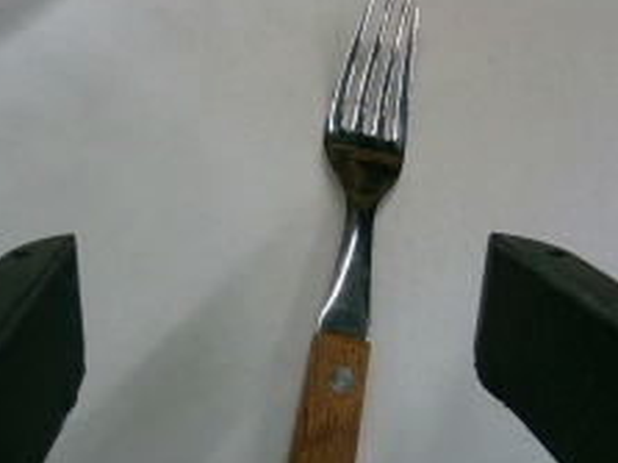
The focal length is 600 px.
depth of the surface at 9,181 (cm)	14.7
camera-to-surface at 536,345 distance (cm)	9.0
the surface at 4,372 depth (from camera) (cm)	6.5
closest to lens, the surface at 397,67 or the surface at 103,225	surface at 103,225
